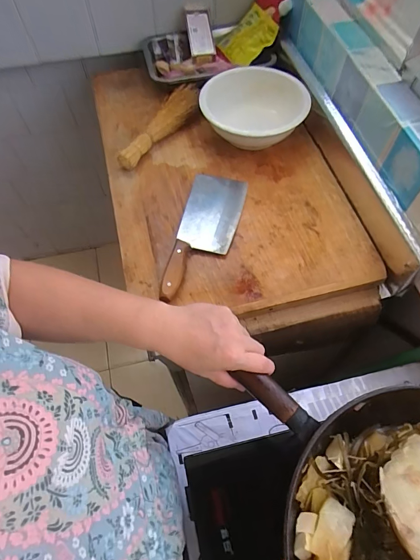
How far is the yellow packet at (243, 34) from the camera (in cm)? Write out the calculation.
Endpoints: (270, 12), (226, 60)
Physical size ≈ 15.8 cm
Apparent size = √((270 - 226)² + (60 - 12)²) = 65 px
Focal length ≈ 350 px
Distance = focal length × physical size / apparent size = 350 × 15.8 / 65 = 85.1 cm
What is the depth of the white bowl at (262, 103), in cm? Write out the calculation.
Endpoints: (199, 105), (311, 105)
Physical size ≈ 23.8 cm
Apparent size = 311 - 199 = 112 px
Distance = focal length × physical size / apparent size = 350 × 23.8 / 112 = 74.4 cm
